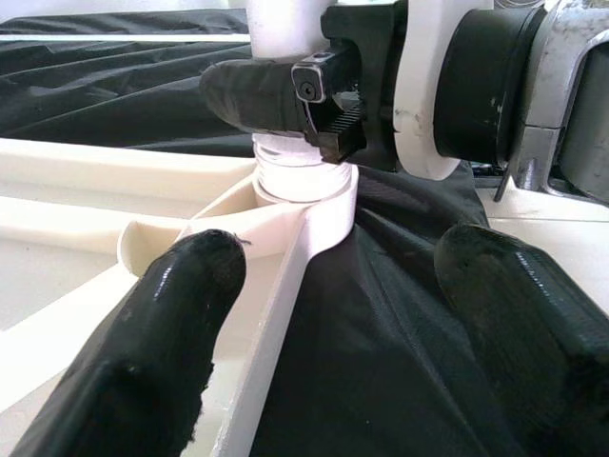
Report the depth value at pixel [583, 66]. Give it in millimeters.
about 88 mm

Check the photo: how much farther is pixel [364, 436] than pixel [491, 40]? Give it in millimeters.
about 48 mm

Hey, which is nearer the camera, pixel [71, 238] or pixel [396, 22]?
pixel [396, 22]

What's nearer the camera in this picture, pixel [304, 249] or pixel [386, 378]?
pixel [386, 378]

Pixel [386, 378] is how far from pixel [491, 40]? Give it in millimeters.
about 130 mm

